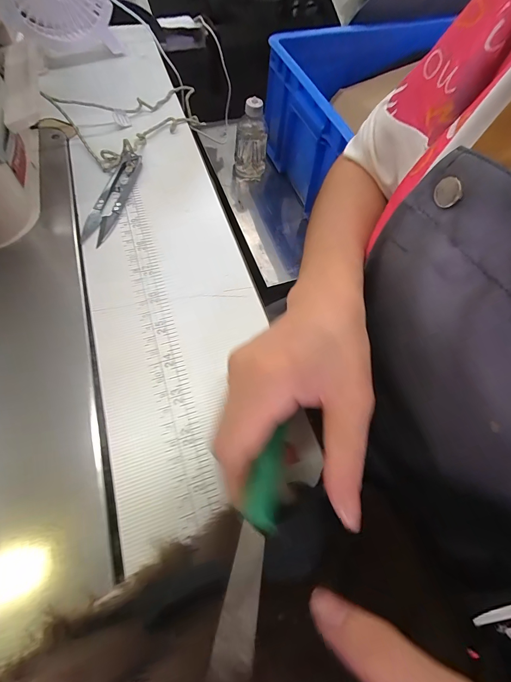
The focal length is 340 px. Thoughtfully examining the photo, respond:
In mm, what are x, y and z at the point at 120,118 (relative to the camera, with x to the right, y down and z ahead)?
(-137, -225, 318)

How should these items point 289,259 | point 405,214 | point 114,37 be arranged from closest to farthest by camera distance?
point 405,214
point 114,37
point 289,259

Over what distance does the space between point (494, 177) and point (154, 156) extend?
0.280m

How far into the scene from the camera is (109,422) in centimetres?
21.0

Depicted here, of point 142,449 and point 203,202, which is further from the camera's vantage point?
point 203,202

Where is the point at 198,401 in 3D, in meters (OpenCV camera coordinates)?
(-0.037, 0.037, 0.222)

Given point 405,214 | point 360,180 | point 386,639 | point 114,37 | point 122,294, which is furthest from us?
point 114,37

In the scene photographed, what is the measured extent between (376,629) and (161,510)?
11.2cm

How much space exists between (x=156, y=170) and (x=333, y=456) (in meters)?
0.287

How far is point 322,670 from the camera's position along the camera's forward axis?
5.26 inches

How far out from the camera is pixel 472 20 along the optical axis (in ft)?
0.608

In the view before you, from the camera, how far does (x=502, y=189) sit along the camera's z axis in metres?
0.154

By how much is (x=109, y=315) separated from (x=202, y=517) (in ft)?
0.466

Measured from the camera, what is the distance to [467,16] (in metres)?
0.187

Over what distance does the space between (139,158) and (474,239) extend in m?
0.280

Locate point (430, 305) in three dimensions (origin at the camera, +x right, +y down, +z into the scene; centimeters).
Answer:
(9.3, -2.0, 18.3)

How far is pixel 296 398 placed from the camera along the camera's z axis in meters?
0.161

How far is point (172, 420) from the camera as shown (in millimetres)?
216

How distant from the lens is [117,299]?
24.5 centimetres

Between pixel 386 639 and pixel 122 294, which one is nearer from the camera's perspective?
pixel 386 639

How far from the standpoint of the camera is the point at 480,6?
7.07 inches

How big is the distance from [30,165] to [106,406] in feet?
0.764

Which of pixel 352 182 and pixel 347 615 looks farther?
pixel 352 182
